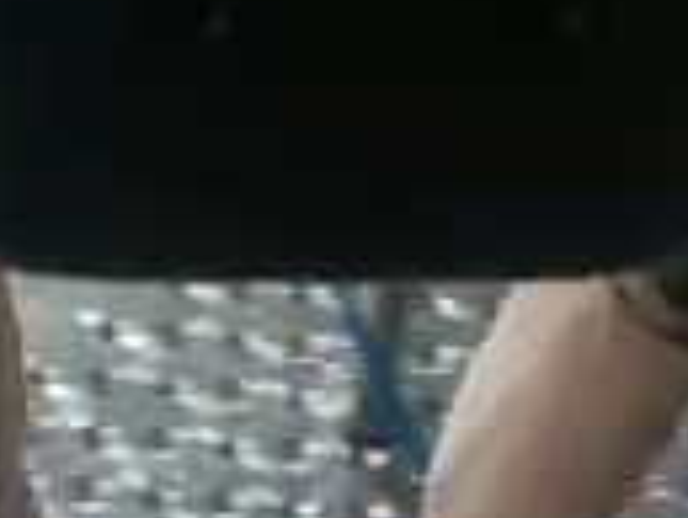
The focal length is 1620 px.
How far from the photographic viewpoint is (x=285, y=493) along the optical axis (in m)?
0.333

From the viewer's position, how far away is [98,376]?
13.66 inches

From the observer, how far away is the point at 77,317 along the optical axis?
356mm

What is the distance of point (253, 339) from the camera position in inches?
14.06

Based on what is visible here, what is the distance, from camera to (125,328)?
35.6cm

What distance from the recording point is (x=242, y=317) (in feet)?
1.181

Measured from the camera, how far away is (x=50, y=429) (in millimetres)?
337

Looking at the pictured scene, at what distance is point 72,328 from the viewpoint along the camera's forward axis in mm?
354

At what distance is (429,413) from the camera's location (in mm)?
350
